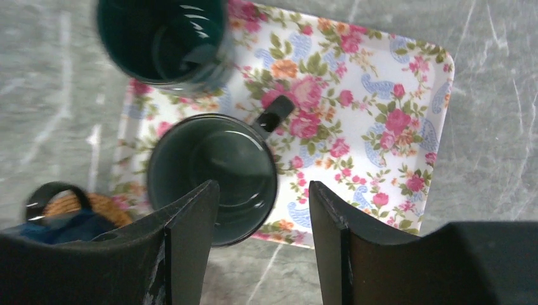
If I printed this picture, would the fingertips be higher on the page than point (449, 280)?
Yes.
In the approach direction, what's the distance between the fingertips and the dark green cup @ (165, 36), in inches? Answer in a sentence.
Measured along the approach axis, the fingertips are short of the dark green cup @ (165, 36) by 6.5 inches.
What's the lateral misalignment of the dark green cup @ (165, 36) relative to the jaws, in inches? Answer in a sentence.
Relative to the jaws, the side-to-side position of the dark green cup @ (165, 36) is 3.8 inches left.
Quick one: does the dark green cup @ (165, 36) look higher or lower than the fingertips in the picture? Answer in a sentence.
In the picture, the dark green cup @ (165, 36) appears higher than the fingertips.
